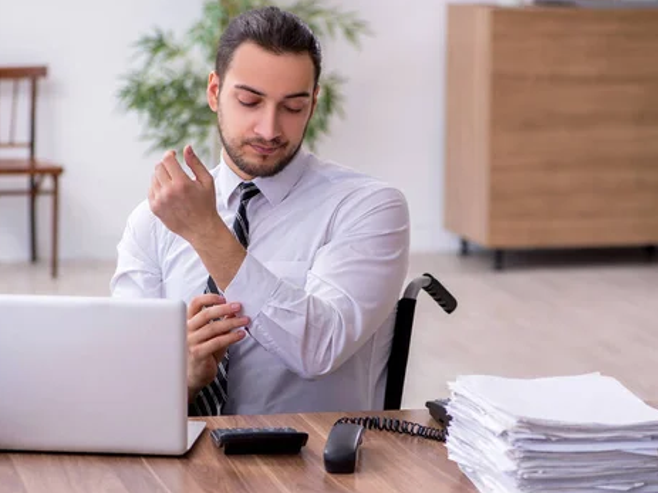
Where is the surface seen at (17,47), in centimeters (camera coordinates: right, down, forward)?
(-146, -93, 677)

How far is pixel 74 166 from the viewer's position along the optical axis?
694 centimetres

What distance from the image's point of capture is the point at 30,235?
6.91 meters

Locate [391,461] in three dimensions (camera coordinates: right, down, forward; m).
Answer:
(0.09, 0.29, 1.97)

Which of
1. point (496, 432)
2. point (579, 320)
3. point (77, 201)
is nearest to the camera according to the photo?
point (496, 432)

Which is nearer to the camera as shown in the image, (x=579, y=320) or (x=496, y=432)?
(x=496, y=432)

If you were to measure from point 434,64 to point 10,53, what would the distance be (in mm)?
2064

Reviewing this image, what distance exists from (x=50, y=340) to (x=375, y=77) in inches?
212

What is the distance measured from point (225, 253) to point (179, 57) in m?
4.86

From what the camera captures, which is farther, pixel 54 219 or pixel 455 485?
pixel 54 219

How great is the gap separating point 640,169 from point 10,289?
9.77 feet

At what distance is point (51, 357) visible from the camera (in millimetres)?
1917

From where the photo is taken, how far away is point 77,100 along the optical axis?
22.5 feet

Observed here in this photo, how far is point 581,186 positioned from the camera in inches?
269

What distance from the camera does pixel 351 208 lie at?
100 inches

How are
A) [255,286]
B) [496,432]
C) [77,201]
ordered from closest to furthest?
[496,432]
[255,286]
[77,201]

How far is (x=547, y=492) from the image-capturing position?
5.63ft

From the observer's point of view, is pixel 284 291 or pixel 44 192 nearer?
pixel 284 291

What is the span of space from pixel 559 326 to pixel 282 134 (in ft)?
11.3

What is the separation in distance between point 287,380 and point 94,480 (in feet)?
2.26

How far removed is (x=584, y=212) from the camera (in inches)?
271

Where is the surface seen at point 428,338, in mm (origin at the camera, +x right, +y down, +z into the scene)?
(375, 348, 5444)

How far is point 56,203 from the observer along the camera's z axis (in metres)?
6.51
